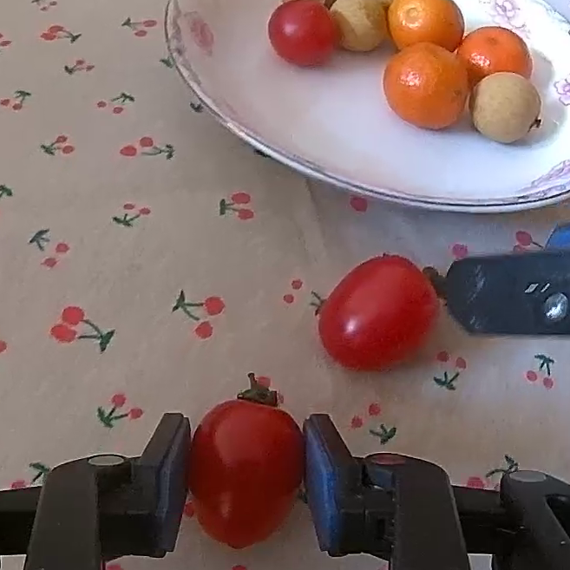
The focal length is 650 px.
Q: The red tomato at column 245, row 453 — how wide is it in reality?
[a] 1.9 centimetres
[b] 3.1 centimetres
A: b
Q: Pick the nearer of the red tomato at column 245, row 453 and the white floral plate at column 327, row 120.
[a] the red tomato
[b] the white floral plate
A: a
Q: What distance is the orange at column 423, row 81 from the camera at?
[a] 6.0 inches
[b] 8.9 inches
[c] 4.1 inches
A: b
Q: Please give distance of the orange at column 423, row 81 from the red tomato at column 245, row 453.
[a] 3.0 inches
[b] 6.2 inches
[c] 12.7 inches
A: b
